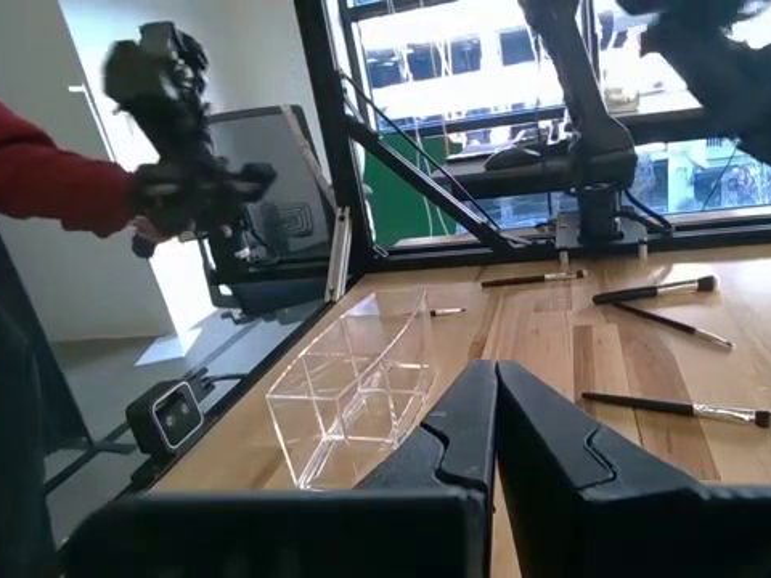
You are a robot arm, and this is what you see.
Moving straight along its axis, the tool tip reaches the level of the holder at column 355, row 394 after 31.7 cm.
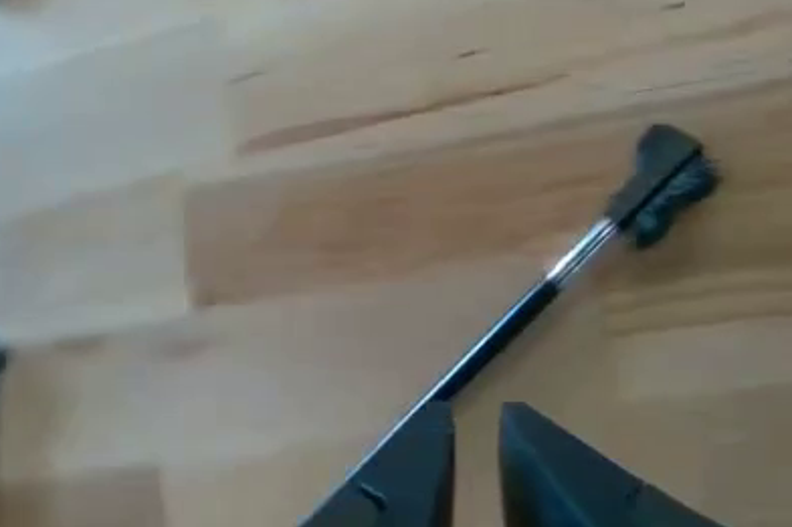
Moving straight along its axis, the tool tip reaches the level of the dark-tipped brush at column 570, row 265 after 7.6 cm.
